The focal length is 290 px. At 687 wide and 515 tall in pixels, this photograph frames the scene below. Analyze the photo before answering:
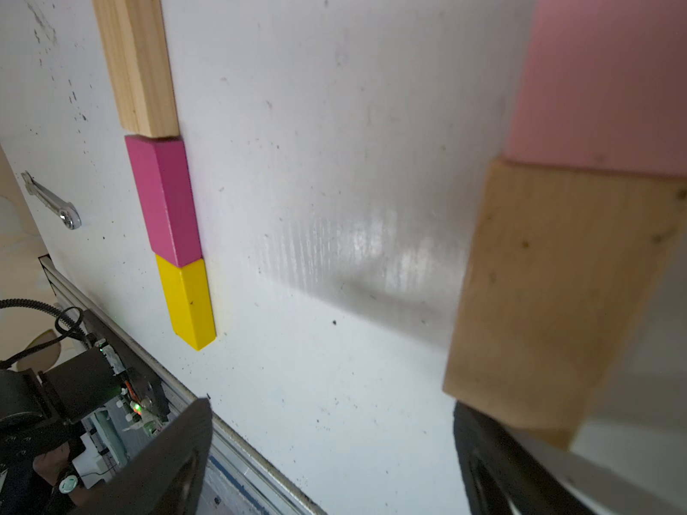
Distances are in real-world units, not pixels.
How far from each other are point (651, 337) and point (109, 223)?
0.292 metres

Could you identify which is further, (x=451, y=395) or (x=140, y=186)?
(x=140, y=186)

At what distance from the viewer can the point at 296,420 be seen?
0.504 ft

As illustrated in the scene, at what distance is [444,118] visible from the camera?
2.64 inches

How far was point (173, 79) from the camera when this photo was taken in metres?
0.115

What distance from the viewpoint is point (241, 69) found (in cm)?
9.4

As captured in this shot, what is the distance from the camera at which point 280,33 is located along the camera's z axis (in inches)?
3.25

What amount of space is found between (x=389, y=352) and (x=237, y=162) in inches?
3.45

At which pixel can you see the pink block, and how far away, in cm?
(633, 84), 4.5 cm

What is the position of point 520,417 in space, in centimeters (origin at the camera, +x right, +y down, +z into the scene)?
(4.2, 3.6, 7.2)

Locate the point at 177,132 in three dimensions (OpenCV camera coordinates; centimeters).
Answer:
(-7.6, -5.3, 12.6)

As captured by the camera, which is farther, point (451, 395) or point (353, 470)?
point (353, 470)

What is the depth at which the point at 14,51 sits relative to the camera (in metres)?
0.197

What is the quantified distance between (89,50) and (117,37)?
61mm

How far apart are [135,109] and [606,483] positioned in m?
0.203

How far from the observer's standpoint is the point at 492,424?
0.084 m

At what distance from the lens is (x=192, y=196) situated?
0.138m

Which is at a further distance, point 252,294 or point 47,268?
point 47,268
